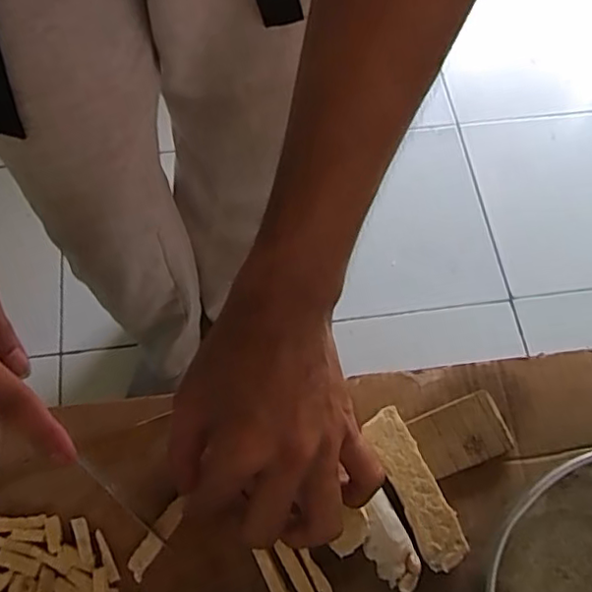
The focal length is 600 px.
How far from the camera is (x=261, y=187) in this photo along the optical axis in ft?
2.31

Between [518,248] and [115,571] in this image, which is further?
[518,248]

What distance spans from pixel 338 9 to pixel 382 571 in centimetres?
29.4

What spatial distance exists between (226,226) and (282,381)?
535 mm

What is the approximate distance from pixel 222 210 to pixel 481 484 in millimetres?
518

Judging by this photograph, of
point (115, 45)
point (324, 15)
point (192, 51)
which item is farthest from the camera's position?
point (192, 51)

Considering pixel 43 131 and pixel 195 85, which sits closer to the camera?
pixel 43 131

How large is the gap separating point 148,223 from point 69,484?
0.35 m

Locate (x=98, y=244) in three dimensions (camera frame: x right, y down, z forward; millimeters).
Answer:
(-189, -50, 572)

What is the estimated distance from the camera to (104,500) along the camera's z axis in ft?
1.13

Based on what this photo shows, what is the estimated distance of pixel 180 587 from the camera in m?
0.32

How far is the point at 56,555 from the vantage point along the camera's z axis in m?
0.32

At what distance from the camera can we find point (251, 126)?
2.004ft

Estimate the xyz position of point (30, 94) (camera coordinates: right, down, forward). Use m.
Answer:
(-0.201, -0.152, 0.452)

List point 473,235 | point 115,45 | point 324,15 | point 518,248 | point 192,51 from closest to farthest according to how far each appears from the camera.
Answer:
point 324,15 → point 115,45 → point 192,51 → point 473,235 → point 518,248

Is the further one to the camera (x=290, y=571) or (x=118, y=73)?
(x=118, y=73)

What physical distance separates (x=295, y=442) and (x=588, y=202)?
130.1 cm

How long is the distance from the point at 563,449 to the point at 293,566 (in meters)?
0.17

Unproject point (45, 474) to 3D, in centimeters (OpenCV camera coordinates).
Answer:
(-14.7, 10.5, 34.9)

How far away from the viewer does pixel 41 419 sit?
0.972 feet

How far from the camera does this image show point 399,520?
332 millimetres

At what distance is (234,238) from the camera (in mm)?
818

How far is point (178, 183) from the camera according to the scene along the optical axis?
76.1cm
